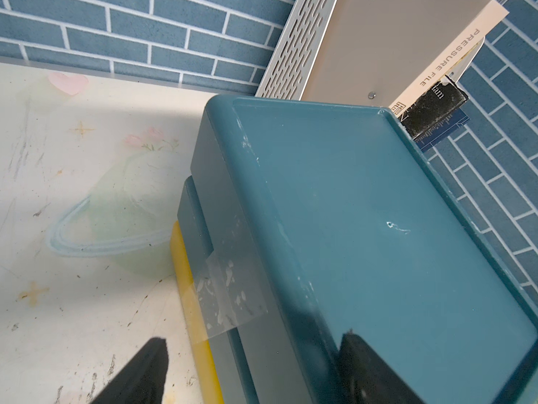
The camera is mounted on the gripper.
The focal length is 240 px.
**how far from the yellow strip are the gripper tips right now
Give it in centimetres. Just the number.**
18.2

